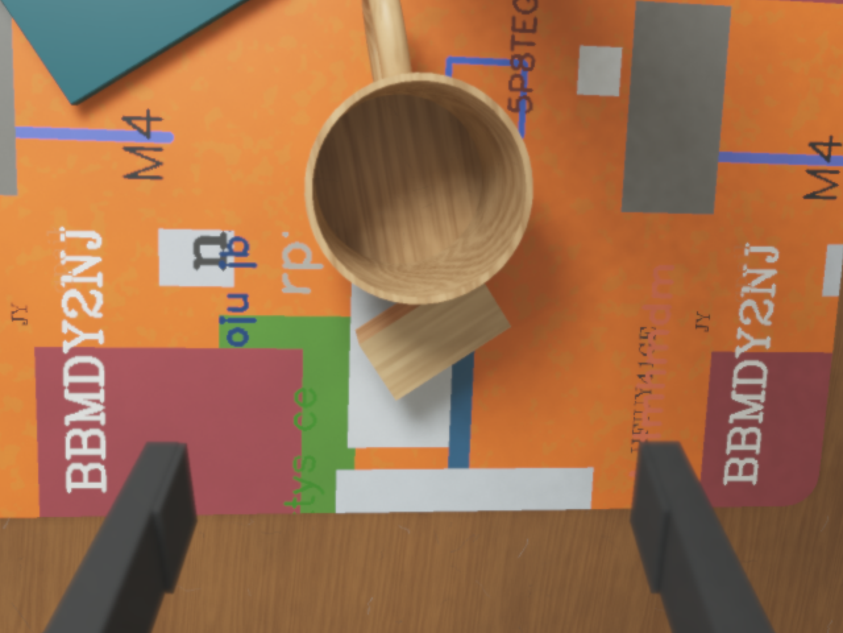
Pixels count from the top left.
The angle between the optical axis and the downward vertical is 13°.
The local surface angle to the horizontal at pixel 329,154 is 0°.
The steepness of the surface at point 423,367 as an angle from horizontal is 0°.
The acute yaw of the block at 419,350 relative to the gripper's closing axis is 32°.
